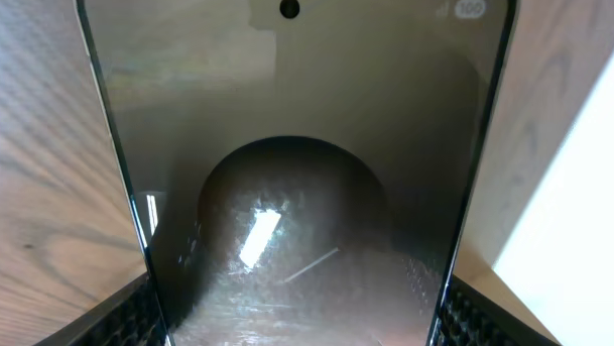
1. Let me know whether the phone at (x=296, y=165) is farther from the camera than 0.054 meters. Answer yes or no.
Yes.
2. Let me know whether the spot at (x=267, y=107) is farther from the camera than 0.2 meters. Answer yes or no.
No.
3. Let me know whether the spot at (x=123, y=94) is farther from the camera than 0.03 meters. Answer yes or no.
Yes.
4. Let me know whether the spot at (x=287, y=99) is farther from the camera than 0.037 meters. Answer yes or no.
Yes.
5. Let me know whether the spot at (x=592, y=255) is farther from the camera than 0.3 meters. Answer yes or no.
Yes.
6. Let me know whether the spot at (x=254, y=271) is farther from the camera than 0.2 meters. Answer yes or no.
No.
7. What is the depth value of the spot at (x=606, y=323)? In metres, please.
I'd estimate 0.646 meters.
